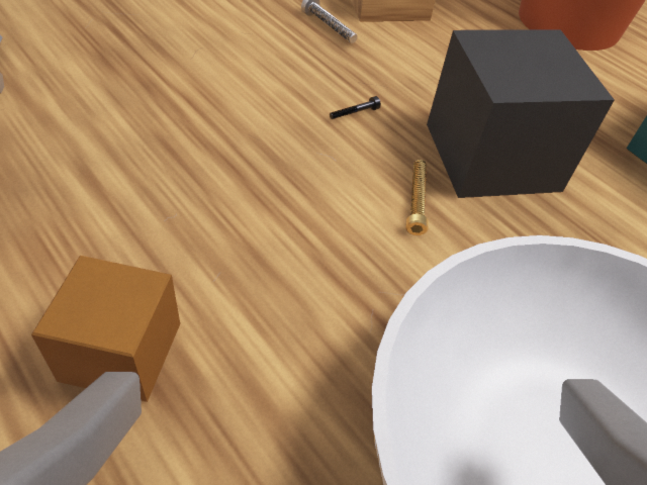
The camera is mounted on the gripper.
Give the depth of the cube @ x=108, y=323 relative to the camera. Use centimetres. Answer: Roughly 14.6 cm from the viewpoint.
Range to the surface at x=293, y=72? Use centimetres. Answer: It's roughly 26.6 cm from the lens.
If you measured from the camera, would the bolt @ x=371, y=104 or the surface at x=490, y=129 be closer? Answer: Going with the surface at x=490, y=129.
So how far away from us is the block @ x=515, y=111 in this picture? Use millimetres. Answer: 194 mm, roughly.
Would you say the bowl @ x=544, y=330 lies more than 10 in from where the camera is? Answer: No.
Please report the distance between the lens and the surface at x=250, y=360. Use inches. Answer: Depth: 6.7 in.
